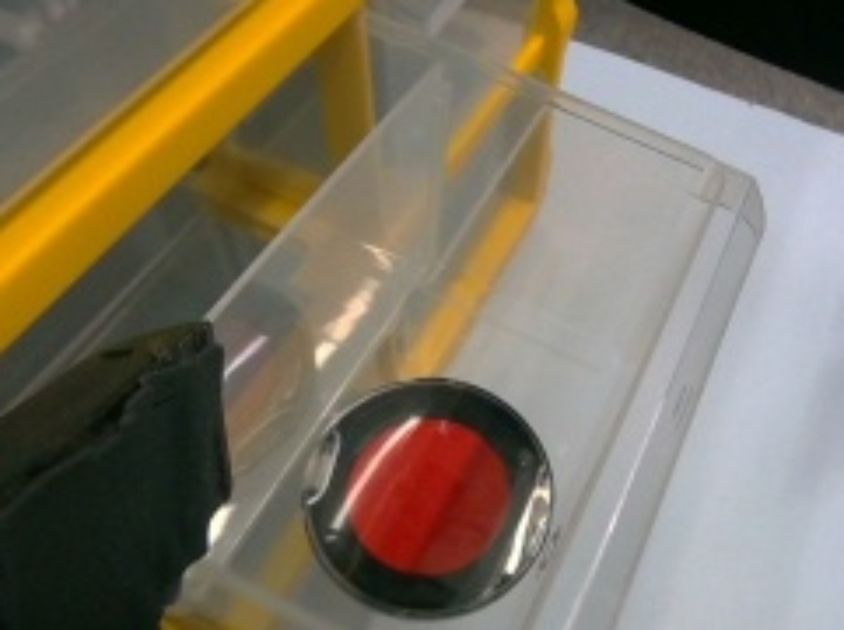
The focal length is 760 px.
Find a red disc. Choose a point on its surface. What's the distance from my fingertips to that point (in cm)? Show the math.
Where the fingertips would meet: pixel (597, 369), depth: about 11.2 cm
Red disc: pixel (429, 481), depth: about 18.7 cm
Ahead = object depth - fingertip depth = 18.7 - 11.2 = 7.5 cm
Right of the fingertips: about -3.4 cm
Down from the fingertips: about 3.2 cm
Distance = sqrt(ahead^2 + right^2 + down^2) = sqrt(7.5^2 + (-3.4)^2 + 3.2^2) = 8.8 cm
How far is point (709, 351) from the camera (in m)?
0.140
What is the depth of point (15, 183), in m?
0.110
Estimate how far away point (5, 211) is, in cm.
11.1
